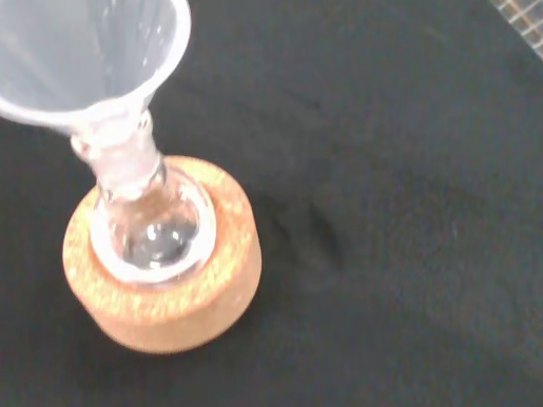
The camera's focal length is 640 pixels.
Checking the spot at pixel (295, 314) against the spot at pixel (169, 136), the farther from the camera turns out to be the spot at pixel (169, 136).
Checking the spot at pixel (325, 4) against the spot at pixel (476, 188), the farther from the camera turns out to be the spot at pixel (325, 4).
Checking the spot at pixel (5, 171) against the spot at pixel (60, 304), the farther from the camera turns out to be the spot at pixel (5, 171).
Looking through the camera, the spot at pixel (334, 185) is about 312 millimetres away.
In the real scene, the spot at pixel (60, 304) and the spot at pixel (334, 185) are separated by 139 millimetres, point to point.
